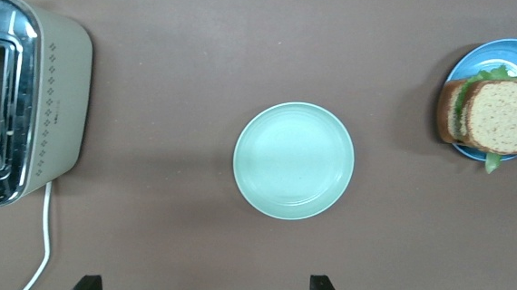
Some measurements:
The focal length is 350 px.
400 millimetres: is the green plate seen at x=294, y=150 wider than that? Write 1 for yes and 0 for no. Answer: 0
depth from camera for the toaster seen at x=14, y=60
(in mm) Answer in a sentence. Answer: The toaster seen at x=14, y=60 is at a depth of 386 millimetres.
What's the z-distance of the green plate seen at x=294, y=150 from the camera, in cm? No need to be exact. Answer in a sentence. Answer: The range from the camera to the green plate seen at x=294, y=150 is 59 centimetres.
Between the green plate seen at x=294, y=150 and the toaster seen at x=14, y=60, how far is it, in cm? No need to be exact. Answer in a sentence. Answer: The green plate seen at x=294, y=150 lies at a distance from the toaster seen at x=14, y=60 of about 42 centimetres.
